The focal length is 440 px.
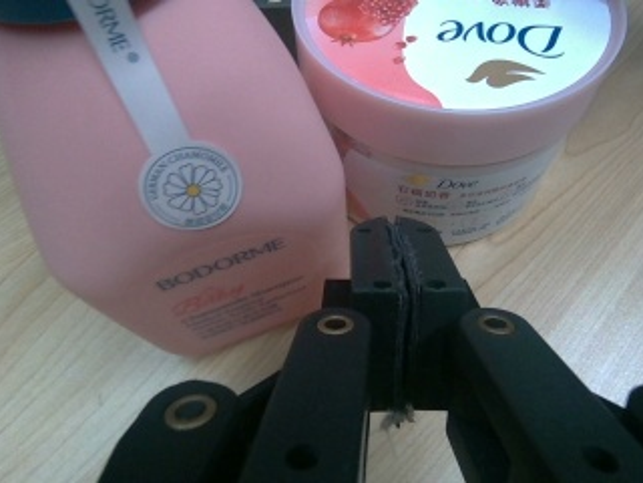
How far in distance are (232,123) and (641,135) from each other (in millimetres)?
185

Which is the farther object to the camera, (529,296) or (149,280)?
(529,296)

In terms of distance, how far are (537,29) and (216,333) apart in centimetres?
12.8

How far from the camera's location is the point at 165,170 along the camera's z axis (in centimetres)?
8.9

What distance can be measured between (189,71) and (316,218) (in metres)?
0.041

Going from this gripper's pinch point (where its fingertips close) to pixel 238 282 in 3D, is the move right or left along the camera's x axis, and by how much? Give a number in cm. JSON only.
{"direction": "left", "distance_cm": 3.9}

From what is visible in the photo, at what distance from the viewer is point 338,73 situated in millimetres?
113

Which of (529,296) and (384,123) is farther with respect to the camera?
(529,296)

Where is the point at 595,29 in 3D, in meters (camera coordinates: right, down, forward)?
(0.076, -0.059, 0.116)

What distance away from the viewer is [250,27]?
93 millimetres

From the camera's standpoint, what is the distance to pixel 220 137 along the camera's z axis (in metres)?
0.090

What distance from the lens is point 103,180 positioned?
3.45 inches

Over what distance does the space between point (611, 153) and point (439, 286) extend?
0.494ft

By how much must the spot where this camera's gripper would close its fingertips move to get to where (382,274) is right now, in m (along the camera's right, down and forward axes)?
(-0.005, -0.001, -0.031)

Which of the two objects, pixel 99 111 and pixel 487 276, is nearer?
pixel 99 111

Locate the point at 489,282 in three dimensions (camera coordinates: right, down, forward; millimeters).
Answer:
(62, 15, 156)

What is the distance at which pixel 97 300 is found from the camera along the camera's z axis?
0.100m

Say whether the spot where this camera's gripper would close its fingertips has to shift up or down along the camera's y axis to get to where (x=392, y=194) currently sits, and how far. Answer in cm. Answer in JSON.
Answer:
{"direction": "up", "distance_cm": 2.3}

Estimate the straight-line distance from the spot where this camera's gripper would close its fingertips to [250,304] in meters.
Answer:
0.042

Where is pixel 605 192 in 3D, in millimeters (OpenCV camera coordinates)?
(116, -20, 170)

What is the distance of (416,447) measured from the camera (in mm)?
132

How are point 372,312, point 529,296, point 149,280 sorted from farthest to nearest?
point 529,296, point 149,280, point 372,312

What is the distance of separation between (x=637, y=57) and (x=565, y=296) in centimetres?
14.1

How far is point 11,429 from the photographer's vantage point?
0.485 ft

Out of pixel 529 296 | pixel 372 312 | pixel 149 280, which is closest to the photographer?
pixel 372 312

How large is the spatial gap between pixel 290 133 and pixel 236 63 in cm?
1.8

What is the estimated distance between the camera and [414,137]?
0.112m
